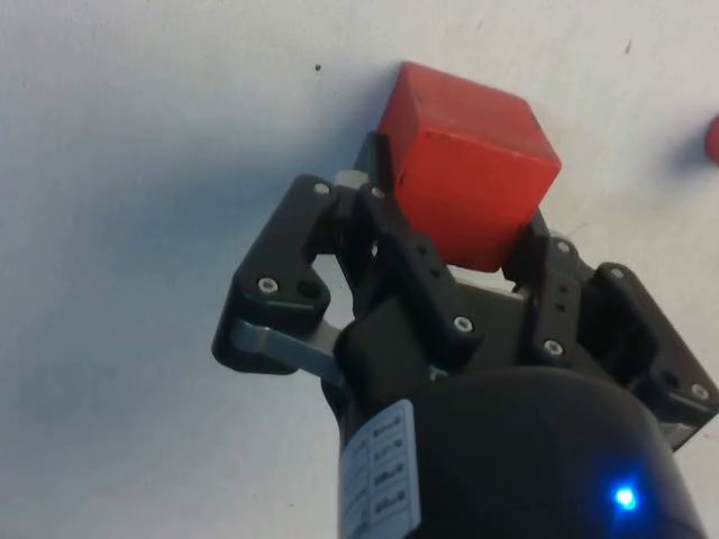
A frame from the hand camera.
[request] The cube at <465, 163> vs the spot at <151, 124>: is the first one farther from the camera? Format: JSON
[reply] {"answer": false}
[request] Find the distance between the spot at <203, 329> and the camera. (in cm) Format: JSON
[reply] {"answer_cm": 32.2}
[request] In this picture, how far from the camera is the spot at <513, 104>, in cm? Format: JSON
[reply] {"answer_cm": 25.2}
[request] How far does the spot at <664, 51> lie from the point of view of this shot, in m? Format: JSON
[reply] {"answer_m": 0.257}
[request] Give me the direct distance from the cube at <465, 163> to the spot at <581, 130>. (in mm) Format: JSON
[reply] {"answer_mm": 90}
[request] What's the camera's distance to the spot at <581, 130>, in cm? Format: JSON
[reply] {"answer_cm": 27.5}
